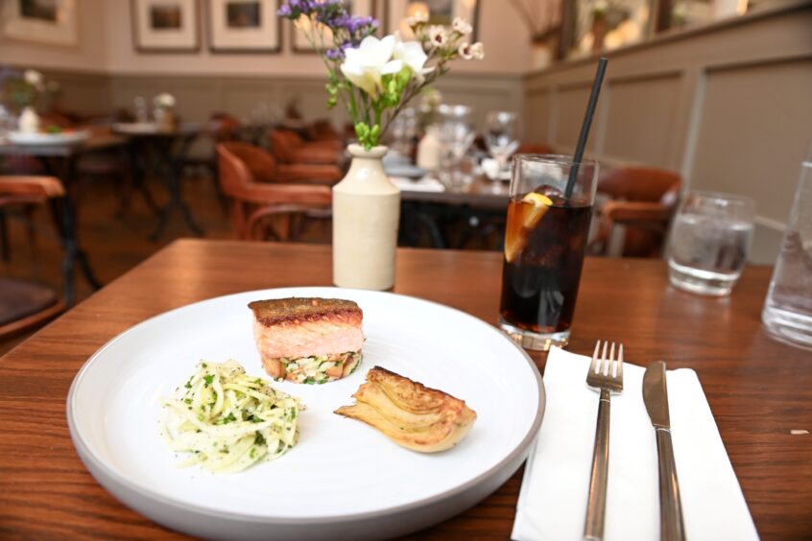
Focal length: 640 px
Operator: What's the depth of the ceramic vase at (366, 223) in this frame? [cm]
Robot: 60.6
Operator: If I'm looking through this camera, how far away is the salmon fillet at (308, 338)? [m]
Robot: 0.459
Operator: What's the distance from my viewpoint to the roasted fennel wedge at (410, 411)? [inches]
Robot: 15.5
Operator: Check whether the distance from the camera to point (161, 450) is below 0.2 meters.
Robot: Nope.
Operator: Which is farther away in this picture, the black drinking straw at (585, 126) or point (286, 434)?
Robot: black drinking straw at (585, 126)
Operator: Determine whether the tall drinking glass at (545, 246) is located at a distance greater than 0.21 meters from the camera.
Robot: Yep.
